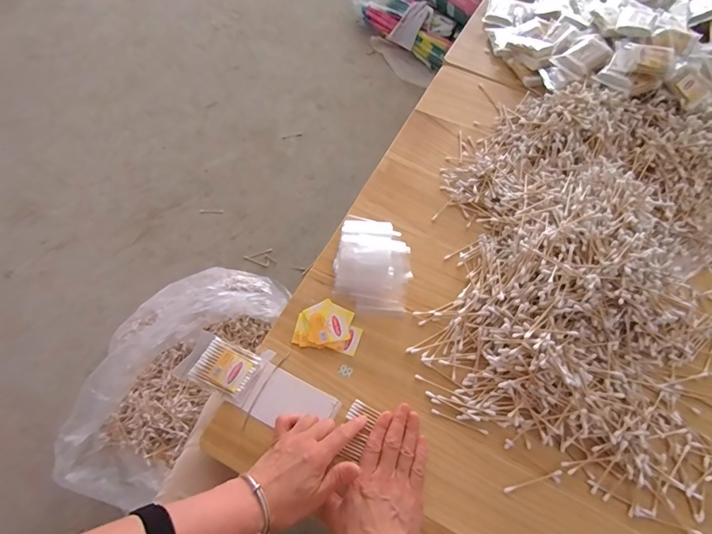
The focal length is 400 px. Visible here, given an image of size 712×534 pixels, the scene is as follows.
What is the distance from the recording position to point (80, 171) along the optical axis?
1.274m

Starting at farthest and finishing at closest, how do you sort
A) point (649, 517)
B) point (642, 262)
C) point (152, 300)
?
point (152, 300) → point (642, 262) → point (649, 517)

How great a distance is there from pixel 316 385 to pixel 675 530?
0.405m

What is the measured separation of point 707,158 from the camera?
601mm

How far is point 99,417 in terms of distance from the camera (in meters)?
0.818

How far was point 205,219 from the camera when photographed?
1.205 meters

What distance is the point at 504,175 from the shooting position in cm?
60.5

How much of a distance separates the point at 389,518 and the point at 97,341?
3.201ft

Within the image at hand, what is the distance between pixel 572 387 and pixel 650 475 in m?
0.114

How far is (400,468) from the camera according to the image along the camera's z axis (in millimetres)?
433

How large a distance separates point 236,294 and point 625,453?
72.1 centimetres

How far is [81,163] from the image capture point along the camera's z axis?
1.276m

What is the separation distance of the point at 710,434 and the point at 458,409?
286 mm

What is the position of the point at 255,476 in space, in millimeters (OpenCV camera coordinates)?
(-99, 207, 404)

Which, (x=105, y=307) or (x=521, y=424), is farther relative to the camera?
(x=105, y=307)

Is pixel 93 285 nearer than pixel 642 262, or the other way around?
pixel 642 262

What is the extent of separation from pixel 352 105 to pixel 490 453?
127.0cm

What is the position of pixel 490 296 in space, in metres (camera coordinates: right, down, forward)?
(0.174, 0.038, 0.517)

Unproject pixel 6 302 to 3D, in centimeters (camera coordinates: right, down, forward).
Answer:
(-98.0, 10.0, 116.8)

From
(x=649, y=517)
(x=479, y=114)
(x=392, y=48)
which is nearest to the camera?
(x=649, y=517)

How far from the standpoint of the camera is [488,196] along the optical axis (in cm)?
59.5

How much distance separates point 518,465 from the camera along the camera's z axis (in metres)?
0.444

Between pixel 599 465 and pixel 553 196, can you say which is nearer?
pixel 599 465
